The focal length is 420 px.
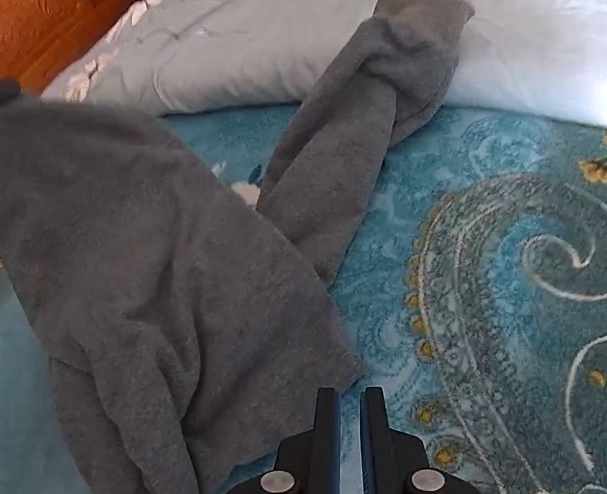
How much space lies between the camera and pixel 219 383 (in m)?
0.221

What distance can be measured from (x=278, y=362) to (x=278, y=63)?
0.311 m

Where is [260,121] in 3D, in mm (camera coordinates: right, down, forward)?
(-46, -133, 428)

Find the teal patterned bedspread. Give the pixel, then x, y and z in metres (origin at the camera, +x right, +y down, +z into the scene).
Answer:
(537, 261), at (0.143, 0.006, 0.227)

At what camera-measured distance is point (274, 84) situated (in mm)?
410

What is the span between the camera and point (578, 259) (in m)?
0.217

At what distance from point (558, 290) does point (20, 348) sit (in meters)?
0.492

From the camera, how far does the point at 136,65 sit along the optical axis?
51.2cm

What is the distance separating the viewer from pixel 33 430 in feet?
0.970

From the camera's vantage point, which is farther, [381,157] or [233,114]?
[233,114]

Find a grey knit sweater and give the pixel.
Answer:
(170, 261)

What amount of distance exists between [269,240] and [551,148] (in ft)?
0.725

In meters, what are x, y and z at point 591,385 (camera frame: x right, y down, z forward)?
(0.151, 0.070, 0.173)

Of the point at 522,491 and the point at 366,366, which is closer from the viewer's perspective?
the point at 522,491

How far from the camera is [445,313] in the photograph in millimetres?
233

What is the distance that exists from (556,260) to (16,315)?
0.535 metres

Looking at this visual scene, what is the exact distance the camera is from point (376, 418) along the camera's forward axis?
0.314 ft

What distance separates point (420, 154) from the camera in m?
0.315

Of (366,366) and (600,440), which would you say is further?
(366,366)
